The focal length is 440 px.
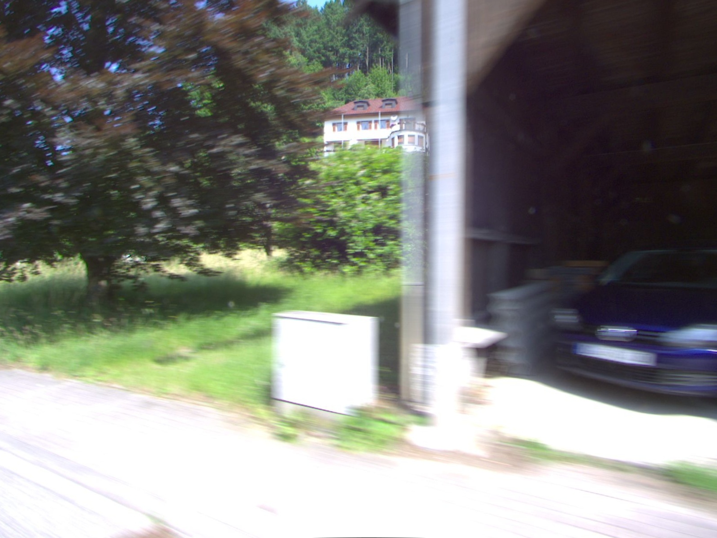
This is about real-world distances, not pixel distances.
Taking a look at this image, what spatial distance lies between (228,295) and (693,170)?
13.6 meters

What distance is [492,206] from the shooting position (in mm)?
5803

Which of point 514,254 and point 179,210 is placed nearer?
point 514,254

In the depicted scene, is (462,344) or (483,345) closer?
(462,344)

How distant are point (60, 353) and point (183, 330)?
1871 millimetres

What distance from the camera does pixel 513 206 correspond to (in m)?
6.67

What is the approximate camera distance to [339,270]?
16122 mm

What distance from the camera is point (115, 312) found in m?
8.78

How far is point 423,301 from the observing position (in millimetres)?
4014

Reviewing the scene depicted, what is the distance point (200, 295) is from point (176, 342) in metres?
5.28

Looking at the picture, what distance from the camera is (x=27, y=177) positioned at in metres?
6.81

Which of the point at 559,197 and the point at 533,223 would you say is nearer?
the point at 533,223

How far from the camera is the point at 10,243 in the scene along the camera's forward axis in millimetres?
6942

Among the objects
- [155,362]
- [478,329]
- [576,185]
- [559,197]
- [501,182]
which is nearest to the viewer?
[478,329]

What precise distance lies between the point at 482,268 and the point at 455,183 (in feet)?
6.96

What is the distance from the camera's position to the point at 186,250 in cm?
1413

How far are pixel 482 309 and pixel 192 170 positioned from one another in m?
5.74

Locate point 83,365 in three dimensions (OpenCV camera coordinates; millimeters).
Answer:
(-3952, 1334, 6393)

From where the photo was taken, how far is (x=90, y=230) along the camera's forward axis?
851 cm

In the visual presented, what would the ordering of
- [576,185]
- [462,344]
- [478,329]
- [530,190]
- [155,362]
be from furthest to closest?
1. [576,185]
2. [530,190]
3. [155,362]
4. [478,329]
5. [462,344]

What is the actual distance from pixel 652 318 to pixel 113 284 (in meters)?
9.71

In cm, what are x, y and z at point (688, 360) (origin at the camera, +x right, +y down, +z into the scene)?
(265, 71, 347)

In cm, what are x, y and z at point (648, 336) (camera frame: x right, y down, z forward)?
(251, 57, 375)
